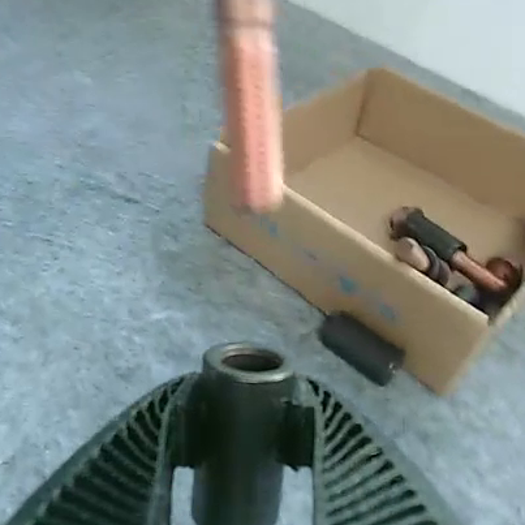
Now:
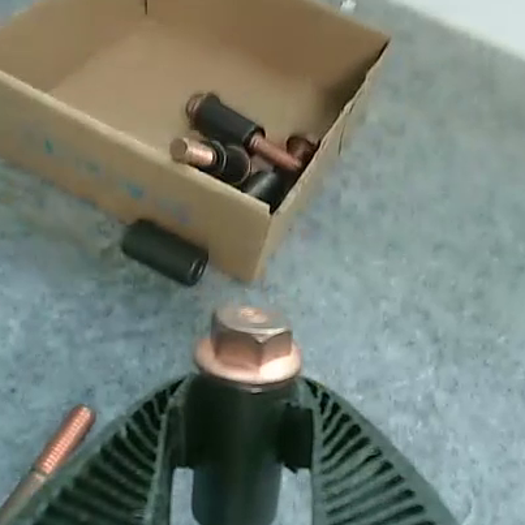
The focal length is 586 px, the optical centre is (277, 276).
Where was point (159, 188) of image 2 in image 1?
[372, 284]
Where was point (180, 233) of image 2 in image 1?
[379, 331]
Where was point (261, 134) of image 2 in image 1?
[463, 252]
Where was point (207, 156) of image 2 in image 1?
[424, 261]
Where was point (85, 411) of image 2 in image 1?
hidden
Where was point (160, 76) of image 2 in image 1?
[365, 188]
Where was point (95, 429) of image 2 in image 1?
hidden
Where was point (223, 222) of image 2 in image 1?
[431, 326]
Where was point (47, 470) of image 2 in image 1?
out of view
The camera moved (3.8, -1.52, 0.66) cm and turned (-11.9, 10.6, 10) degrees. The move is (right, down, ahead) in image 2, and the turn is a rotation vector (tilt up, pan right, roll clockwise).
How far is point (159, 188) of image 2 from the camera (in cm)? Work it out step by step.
Same point in image 1: (372, 284)
Lens distortion: small
Without the rotation = (372, 284) rotated by (11.9, -10.6, -10) degrees = (253, 154)
Parallax in x = 253 − 159 = 94 px
Pixels from centre = 253 − 277 = -24 px
Depth = (focal length × move right − pixels from centre × move ahead) / parallax = (586 × 3.8 − (-24) × 0.66) / 94 = (2226.8 − (-15.84)) / 94 = 2242.64 / 94 = 23.9 cm
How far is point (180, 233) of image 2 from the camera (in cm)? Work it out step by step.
Same point in image 1: (379, 331)
Lens distortion: small
Without the rotation = (379, 331) rotated by (11.9, -10.6, -10) degrees = (267, 200)
Parallax in x = 267 − 180 = 87 px
Pixels from centre = 267 − 277 = -10 px
Depth = (focal length × move right − pixels from centre × move ahead) / parallax = (586 × 3.8 − (-10) × 0.66) / 87 = (2226.8 − (-6.6)) / 87 = 2233.4 / 87 = 25.7 cm
